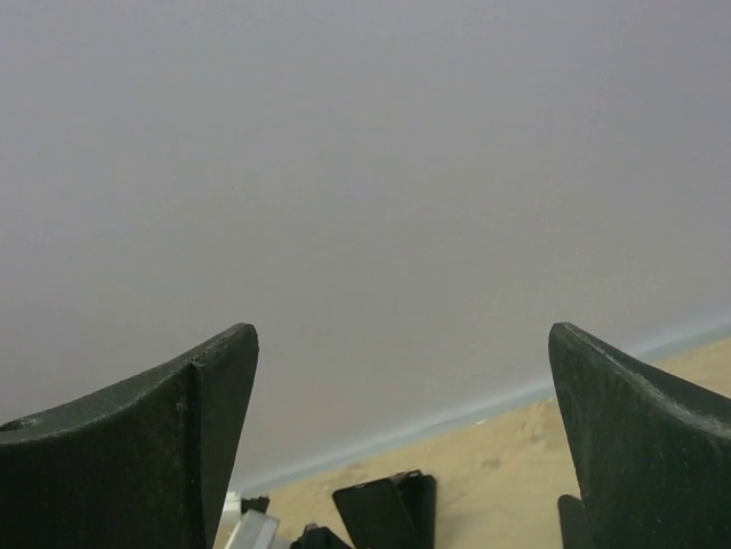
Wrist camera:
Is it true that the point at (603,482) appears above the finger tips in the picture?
No.
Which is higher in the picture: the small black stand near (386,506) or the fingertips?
The fingertips.
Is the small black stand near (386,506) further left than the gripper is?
Yes.
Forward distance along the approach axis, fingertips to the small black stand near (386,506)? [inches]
1.9
